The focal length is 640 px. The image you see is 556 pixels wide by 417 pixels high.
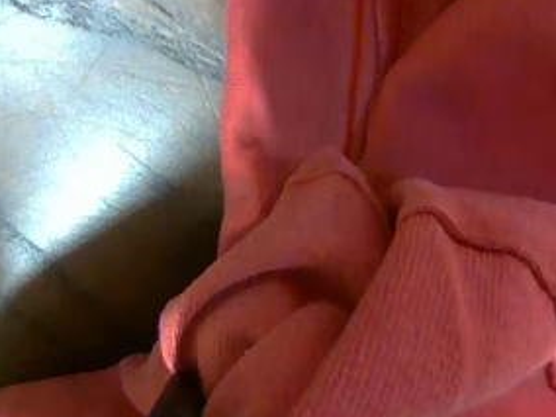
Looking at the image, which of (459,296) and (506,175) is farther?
(506,175)

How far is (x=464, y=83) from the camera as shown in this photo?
0.119m

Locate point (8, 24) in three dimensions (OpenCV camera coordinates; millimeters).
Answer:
(-53, -36, 120)

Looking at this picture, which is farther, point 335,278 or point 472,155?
point 472,155

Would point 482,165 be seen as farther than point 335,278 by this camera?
Yes

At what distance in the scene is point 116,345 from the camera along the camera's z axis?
16.8cm

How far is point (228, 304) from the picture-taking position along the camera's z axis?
95 mm

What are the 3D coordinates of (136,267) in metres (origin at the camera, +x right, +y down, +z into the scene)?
(-0.035, 0.014, 0.154)

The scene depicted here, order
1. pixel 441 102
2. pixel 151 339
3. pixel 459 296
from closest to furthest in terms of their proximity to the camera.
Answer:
1. pixel 459 296
2. pixel 441 102
3. pixel 151 339

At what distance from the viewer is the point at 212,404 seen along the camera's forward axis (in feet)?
0.265

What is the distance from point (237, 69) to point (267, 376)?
0.202 feet

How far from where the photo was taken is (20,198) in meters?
0.142

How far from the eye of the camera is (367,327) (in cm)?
8.2

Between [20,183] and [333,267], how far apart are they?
0.264 feet

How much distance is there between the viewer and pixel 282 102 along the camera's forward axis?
0.122 metres

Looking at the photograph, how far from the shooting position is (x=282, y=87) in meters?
0.121

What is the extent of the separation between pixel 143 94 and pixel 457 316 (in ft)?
0.252

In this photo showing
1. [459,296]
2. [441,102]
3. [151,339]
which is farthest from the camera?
[151,339]

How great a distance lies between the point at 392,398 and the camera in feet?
0.263

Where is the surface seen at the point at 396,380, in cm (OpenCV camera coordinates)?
(1.4, 2.1, 8.1)

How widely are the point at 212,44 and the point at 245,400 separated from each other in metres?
0.073

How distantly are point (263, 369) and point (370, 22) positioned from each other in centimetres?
6.8
